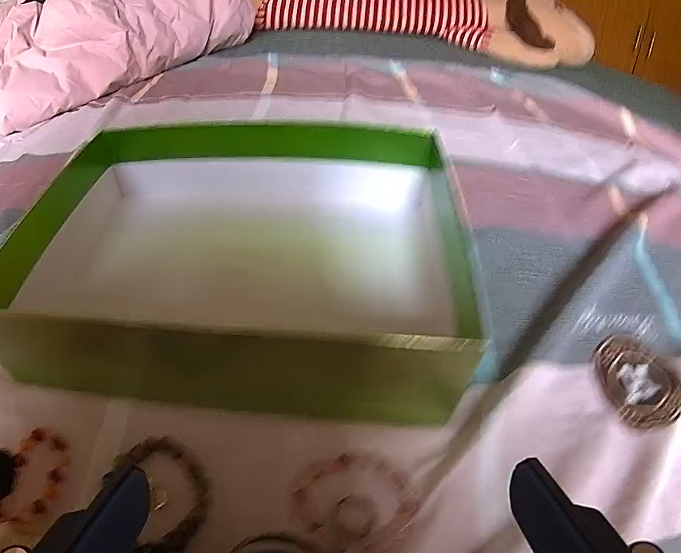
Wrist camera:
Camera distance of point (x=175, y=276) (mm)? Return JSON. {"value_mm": 292}
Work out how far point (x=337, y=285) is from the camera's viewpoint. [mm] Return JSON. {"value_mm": 291}
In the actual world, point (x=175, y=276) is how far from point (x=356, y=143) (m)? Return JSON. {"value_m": 0.168}
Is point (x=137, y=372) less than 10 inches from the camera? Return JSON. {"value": true}
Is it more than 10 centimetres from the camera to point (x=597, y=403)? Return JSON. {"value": true}
